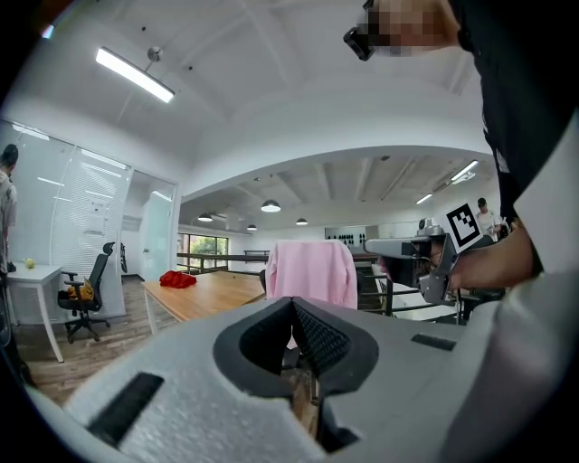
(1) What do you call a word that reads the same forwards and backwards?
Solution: A palindrome
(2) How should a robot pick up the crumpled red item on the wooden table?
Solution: It looks like soft fabric, so pinch a raised fold and lift it slowly so it doesn't drag or snag.
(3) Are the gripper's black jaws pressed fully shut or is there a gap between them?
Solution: There is a gap between the jaws, so the gripper is at least partly open.
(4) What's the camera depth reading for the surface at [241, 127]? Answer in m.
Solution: 2.16
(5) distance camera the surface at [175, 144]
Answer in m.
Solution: 2.18
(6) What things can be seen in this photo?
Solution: There are desks, an office chair, some red fabric, a pink cloth item, black railings, ceiling lights, a few people and a gripper.
